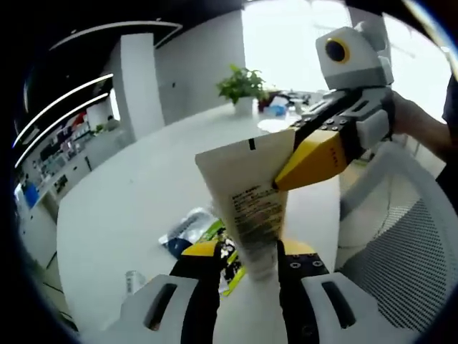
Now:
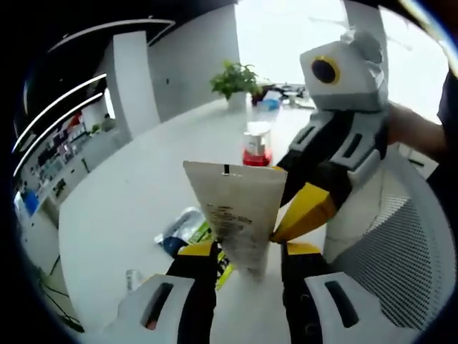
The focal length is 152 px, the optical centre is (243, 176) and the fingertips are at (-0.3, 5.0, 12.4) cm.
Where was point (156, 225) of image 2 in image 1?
[159, 225]
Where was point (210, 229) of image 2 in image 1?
[220, 230]
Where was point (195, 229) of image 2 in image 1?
[203, 231]
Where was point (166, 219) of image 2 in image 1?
[170, 219]
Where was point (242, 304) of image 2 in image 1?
[252, 310]
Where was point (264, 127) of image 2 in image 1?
[274, 124]
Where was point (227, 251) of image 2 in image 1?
[239, 251]
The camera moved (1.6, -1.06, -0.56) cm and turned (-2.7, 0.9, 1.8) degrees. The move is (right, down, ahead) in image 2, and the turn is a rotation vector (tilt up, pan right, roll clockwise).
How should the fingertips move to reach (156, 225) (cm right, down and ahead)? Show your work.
Same point in image 1: (159, 225)
Lens distortion: too large to triangulate
Depth ≈ 27.3 cm
Right of the camera ≈ -18.6 cm
Down from the camera ≈ 10.4 cm
From the fingertips = (right, down, depth) - fingertips = (-18.6, 10.4, 27.3) - (-0.3, 5.0, 12.4) = (-18.3, 5.4, 14.9) cm
Between the fingers? no
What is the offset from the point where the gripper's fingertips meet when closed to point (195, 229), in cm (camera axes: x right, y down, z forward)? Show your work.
Same point in image 1: (203, 231)
Lens distortion: small
Corrected for the turn = (203, 231) rotated by (2.7, -0.9, -1.8) degrees = (203, 224)
Parallax in x = 203 - 195 = 8 px, too small to triangulate
Depth ≈ 25.7 cm
Right of the camera ≈ -8.9 cm
Down from the camera ≈ 9.7 cm
From the fingertips = (right, down, depth) - fingertips = (-8.9, 9.7, 25.7) - (-0.3, 5.0, 12.4) = (-8.6, 4.7, 13.3) cm
Between the fingers? no
